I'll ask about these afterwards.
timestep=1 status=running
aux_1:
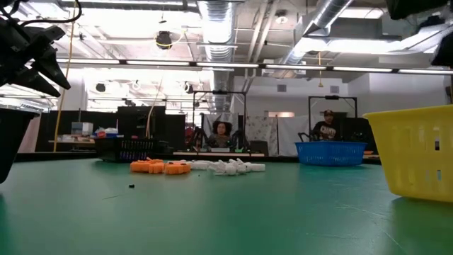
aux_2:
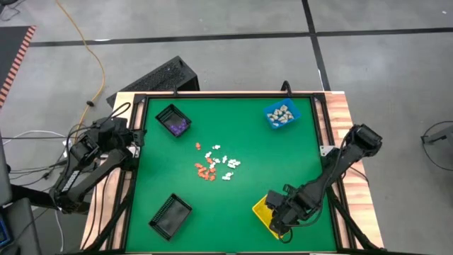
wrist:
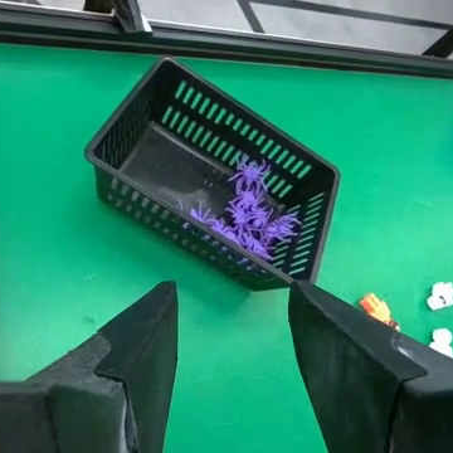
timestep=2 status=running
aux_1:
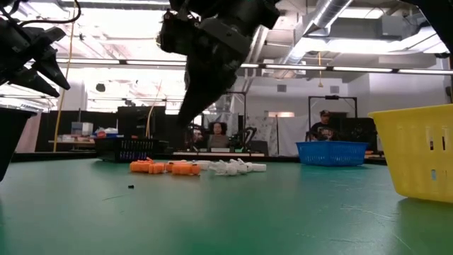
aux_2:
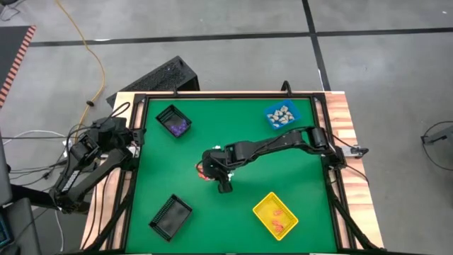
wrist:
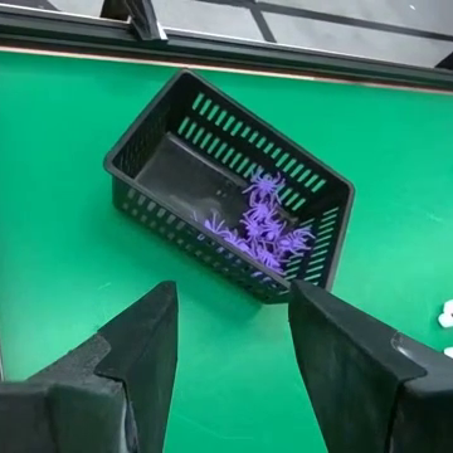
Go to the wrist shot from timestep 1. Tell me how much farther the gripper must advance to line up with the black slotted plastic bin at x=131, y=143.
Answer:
0.194 m
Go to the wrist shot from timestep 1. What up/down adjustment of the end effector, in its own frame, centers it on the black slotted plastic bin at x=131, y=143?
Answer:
0.015 m up
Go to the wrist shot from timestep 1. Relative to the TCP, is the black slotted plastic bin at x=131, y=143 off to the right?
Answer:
no
